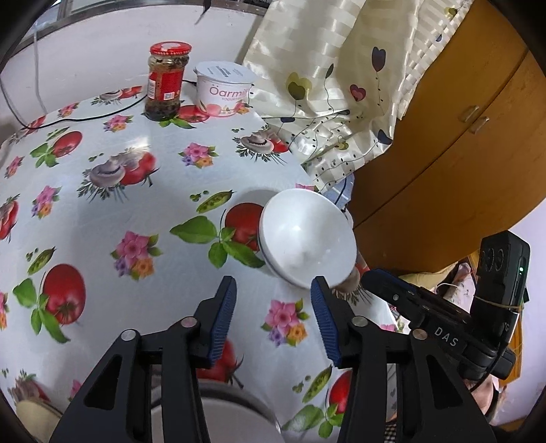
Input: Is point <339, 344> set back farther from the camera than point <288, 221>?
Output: no
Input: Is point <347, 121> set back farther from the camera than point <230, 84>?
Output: yes
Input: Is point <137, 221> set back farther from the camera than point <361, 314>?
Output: no
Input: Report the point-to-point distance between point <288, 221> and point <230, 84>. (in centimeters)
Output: 25.3 centimeters
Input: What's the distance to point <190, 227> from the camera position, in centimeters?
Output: 22.7 centimeters
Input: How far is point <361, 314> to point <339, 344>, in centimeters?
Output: 22.0 centimeters
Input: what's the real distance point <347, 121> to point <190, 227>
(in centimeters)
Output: 48.2 centimeters
